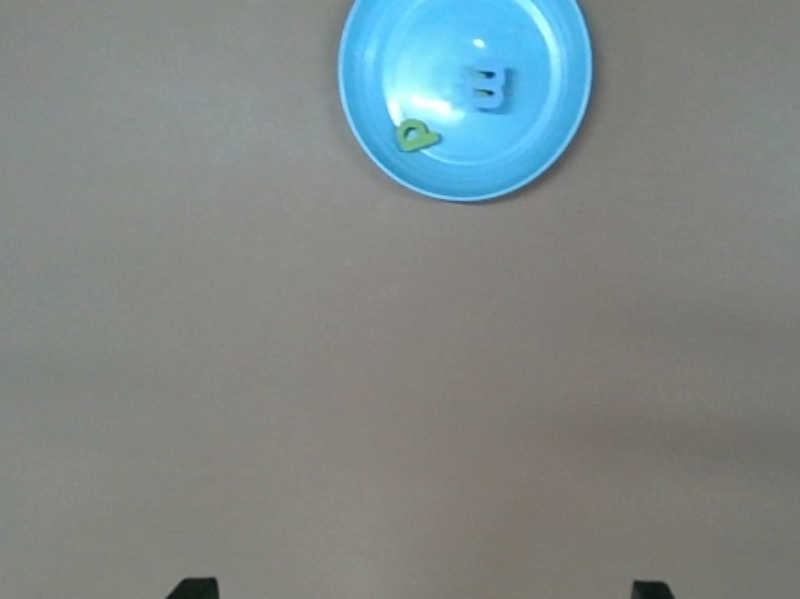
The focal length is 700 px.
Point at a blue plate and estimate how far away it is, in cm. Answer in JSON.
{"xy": [465, 49], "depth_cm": 56.0}
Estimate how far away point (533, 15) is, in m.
0.549
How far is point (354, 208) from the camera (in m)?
0.597
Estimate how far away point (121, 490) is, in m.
0.670
